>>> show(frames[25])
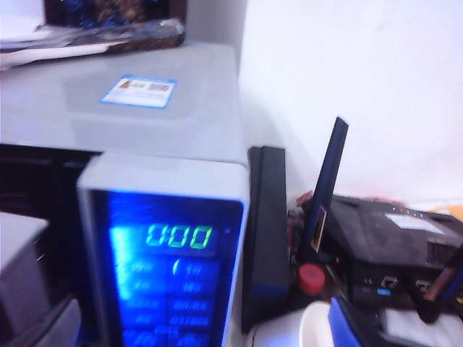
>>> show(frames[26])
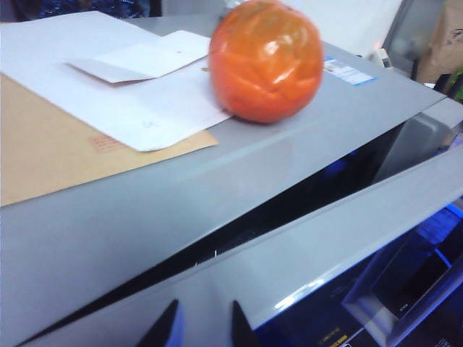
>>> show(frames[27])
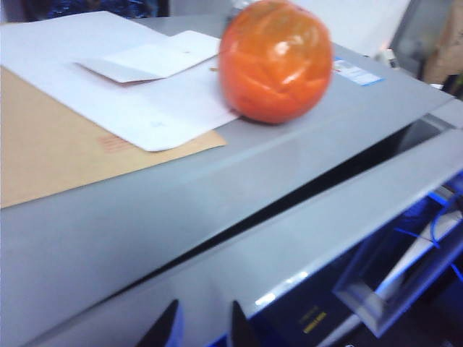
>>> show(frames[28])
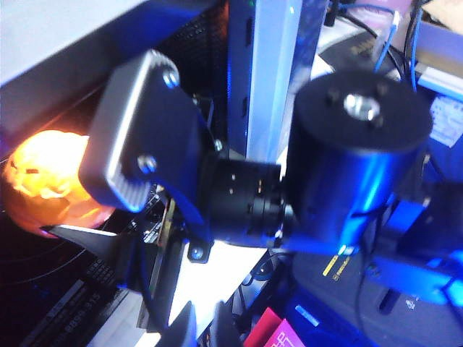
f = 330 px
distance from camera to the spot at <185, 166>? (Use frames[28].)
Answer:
16.5 centimeters.
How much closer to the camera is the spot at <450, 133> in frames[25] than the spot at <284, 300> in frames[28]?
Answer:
10.3 centimeters.
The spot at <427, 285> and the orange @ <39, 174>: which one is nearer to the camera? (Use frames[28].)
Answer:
The spot at <427, 285>.
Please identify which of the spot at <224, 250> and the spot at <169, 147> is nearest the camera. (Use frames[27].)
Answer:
The spot at <224, 250>.
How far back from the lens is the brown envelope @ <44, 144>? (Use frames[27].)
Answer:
16.9 centimeters.
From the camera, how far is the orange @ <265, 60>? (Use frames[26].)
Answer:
18.5 centimeters.
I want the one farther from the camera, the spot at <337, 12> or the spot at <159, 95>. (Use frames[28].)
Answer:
The spot at <337, 12>.
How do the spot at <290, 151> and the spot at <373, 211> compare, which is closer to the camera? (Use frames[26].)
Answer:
The spot at <373, 211>.
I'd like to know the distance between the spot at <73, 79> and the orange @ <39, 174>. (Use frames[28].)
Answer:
11.0 centimeters.
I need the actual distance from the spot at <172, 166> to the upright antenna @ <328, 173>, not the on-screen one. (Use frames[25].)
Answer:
25.5 centimeters.
